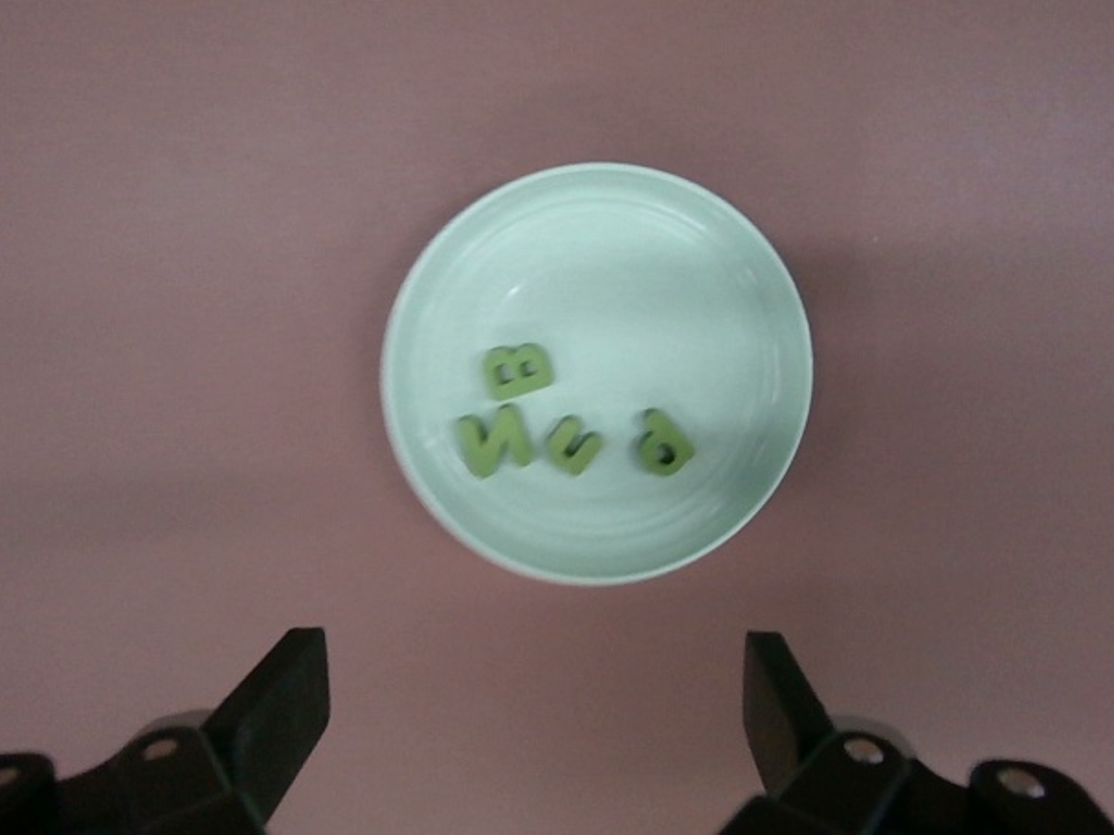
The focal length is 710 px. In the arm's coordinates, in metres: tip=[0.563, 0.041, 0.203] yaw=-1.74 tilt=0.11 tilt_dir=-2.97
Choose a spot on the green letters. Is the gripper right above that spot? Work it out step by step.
Green letters: at (573, 426)
Spot straight below the gripper: (545, 453)
Error right in the image ≈ 0.014 m
Error up in the image ≈ 0.014 m
Image right, in the arm's axes = (cos(yaw), sin(yaw)) = (cos(-1.74), sin(-1.74)) = (-0.168, -0.986)
Image up, in the arm's axes = (-sin(yaw), cos(yaw)) = (0.986, -0.168)
Move = error right * image right + error up * image up = 0.014 * (-0.168, -0.986) + 0.014 * (0.986, -0.168) = (0.011, -0.016) m
Target = tip + move = (0.563, 0.041) + (0.011, -0.016) = (0.574, 0.025) m
Distance to move = sqrt(0.011^2 + (-0.016)^2) = 0.019 m
Lined up (within 0.02 m)? 0.019 < 0.02, so yes
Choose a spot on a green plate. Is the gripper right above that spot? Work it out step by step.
Green plate: at (722, 267)
Spot straight below the gripper: (545, 453)
Error right in the image ≈ 0.087 m
Error up in the image ≈ 0.090 m
Image right, in the arm's axes = (cos(yaw), sin(yaw)) = (cos(-1.74), sin(-1.74)) = (-0.168, -0.986)
Image up, in the arm's axes = (-sin(yaw), cos(yaw)) = (0.986, -0.168)
Move = error right * image right + error up * image up = 0.087 * (-0.168, -0.986) + 0.090 * (0.986, -0.168) = (0.074, -0.101) m
Target = tip + move = (0.563, 0.041) + (0.074, -0.101) = (0.637, -0.060) m
Distance to move = sqrt(0.074^2 + (-0.101)^2) = 0.125 m
Lined up (within 0.02 m)? 0.125 >= 0.02, so no
